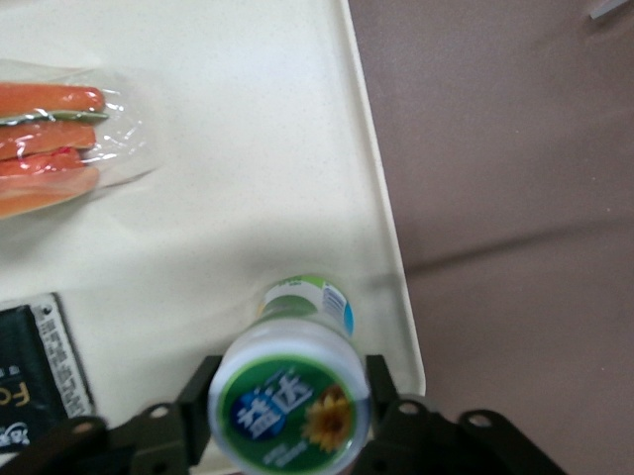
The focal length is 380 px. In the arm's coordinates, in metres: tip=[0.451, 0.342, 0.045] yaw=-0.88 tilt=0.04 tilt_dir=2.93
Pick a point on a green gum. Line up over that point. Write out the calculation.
Green gum: pixel (289, 402)
Going straight down, the gripper lands at: (297, 369)
Offset right in the picture ≈ 0.001 m
Offset up in the picture ≈ 0.006 m, ignoring height (the point only appears below the landing spot because of the viewpoint)
Picture right, in the arm's axes = (cos(yaw), sin(yaw)) = (cos(-0.88), sin(-0.88)) = (0.637, -0.771)
Picture up, in the arm's axes = (-sin(yaw), cos(yaw)) = (0.771, 0.637)
Move = offset right * picture right + offset up * picture up = 0.001 * (0.637, -0.771) + 0.006 * (0.771, 0.637) = (0.005, 0.003) m
New position = tip + move = (0.451, 0.342) + (0.005, 0.003) = (0.456, 0.345) m
Length of the move = sqrt(0.005^2 + 0.003^2) = 0.006 m
Lined up before the move (within 0.02 m)? 0.006 < 0.02, so yes
